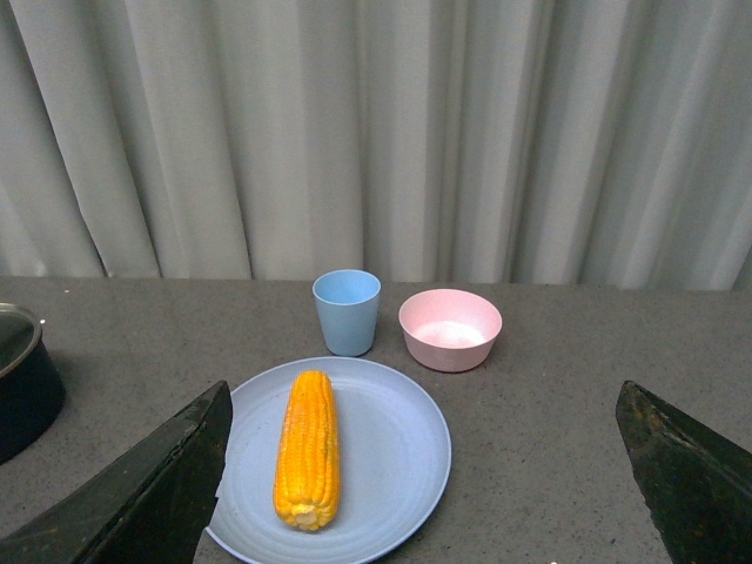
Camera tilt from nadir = 60 degrees
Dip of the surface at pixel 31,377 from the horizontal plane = 86 degrees
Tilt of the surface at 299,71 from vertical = 1 degree
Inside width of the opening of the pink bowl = 11.2 centimetres
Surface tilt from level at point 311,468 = 13 degrees
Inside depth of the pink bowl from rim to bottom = 4.0 centimetres
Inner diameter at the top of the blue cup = 7.2 centimetres
